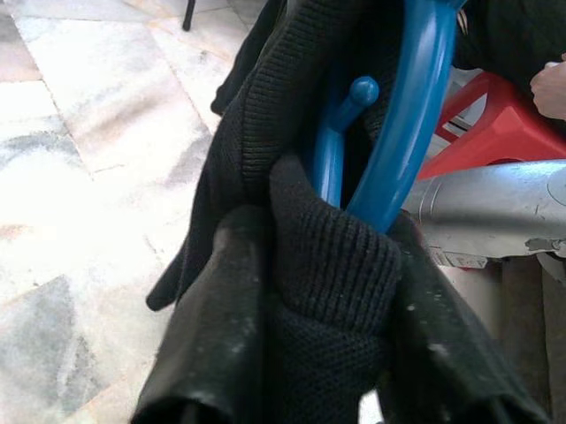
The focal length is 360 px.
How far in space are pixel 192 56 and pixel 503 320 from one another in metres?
1.138

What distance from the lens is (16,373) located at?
629mm

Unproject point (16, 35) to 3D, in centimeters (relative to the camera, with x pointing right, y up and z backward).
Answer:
(-69.7, 46.3, -91.3)

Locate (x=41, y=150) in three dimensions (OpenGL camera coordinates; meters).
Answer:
(-0.559, 0.144, -0.807)

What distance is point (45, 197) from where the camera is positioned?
0.769m

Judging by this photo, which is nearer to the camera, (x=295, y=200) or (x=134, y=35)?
(x=295, y=200)

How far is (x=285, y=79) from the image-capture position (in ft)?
0.259

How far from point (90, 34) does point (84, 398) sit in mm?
919

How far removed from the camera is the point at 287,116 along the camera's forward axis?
8.4 cm

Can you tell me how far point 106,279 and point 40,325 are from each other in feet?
0.455

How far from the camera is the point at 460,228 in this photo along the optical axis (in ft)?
1.098

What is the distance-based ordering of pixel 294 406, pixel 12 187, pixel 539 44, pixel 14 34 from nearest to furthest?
pixel 294 406 < pixel 539 44 < pixel 12 187 < pixel 14 34

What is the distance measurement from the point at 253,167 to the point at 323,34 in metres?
0.034

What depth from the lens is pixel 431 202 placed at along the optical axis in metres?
0.359

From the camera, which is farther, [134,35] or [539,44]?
[134,35]

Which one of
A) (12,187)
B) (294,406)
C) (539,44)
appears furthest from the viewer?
(12,187)

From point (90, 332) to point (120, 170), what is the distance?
1.207 feet

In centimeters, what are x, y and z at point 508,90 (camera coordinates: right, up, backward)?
(44.8, 24.4, -69.5)

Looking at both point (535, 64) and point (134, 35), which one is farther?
point (134, 35)

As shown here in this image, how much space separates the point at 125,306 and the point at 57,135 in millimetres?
446

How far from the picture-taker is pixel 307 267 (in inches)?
2.41

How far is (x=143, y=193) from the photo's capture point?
833 mm

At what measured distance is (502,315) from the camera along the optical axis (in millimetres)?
940
